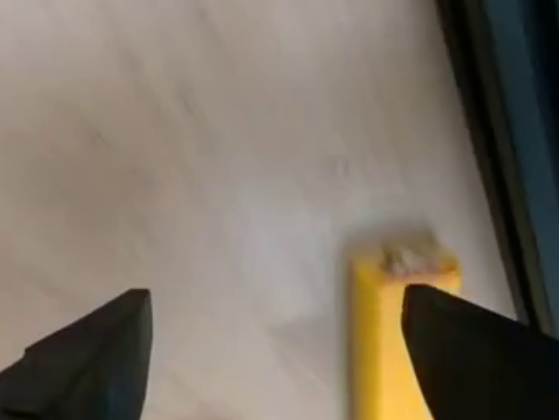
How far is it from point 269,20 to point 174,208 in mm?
45

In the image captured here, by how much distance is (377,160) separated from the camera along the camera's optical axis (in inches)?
4.86

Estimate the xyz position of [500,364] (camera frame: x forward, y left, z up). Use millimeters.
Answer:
(76, -30, -21)

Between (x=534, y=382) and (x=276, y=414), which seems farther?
(x=276, y=414)

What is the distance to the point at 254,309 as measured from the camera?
135 millimetres

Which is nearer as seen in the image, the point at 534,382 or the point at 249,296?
the point at 534,382

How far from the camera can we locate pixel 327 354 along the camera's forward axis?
0.144 meters

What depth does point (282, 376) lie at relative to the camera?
14.5 centimetres

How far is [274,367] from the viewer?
143 millimetres

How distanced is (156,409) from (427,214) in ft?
0.288

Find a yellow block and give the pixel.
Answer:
[398, 367]

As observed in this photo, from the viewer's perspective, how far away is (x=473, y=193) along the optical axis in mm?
131

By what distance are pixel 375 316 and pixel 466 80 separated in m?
0.058

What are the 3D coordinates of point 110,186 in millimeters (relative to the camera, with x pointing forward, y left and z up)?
(116, 38, 5)

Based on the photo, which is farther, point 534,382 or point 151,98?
point 151,98

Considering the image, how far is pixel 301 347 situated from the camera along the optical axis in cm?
14.2

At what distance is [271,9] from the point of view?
0.107 m

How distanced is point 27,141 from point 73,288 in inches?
1.46
